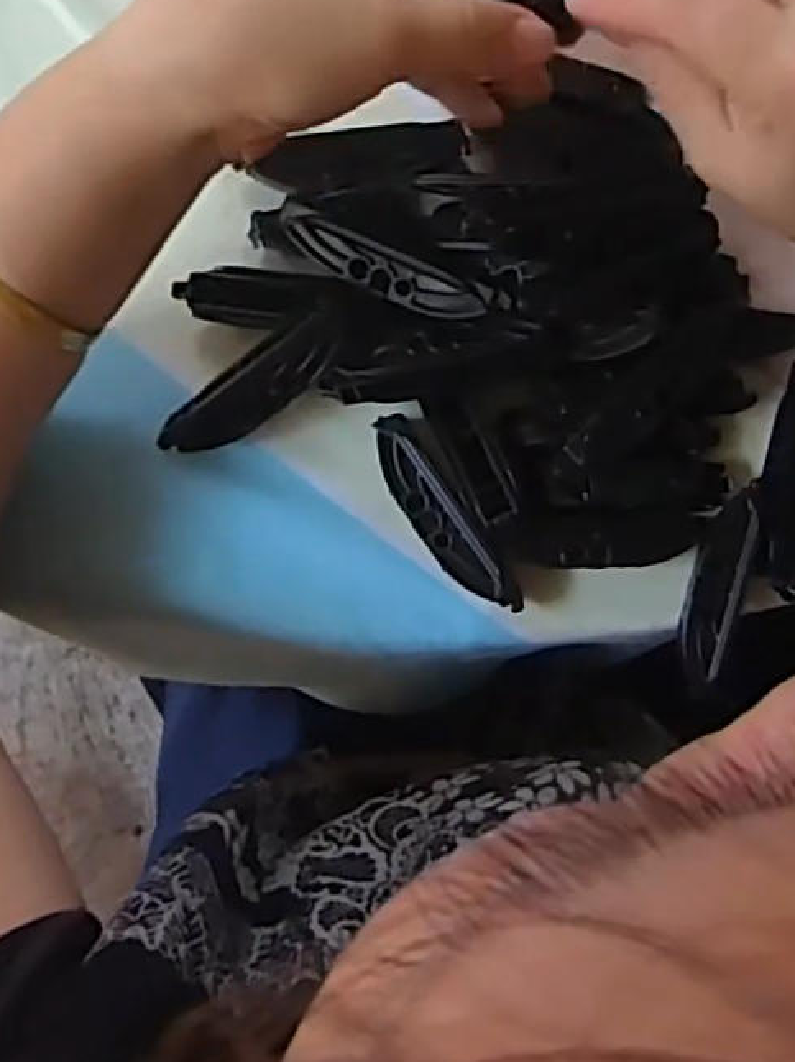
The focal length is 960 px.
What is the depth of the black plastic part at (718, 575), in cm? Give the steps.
Edges: (752, 483), (691, 687)
Actual span ≈ 7.6 cm
Apparent span = √((752 - 691)² + (687 - 483)²) = 213 px
Distance from the camera = focal length × actual span / apparent span = 960 × 7.6 / 213 = 34.3 cm
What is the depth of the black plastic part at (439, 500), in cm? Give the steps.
Edges: (388, 415), (499, 605)
Actual span ≈ 7.7 cm
Apparent span = √((499 - 388)² + (605 - 415)²) = 220 px
Distance from the camera = focal length × actual span / apparent span = 960 × 7.7 / 220 = 33.6 cm
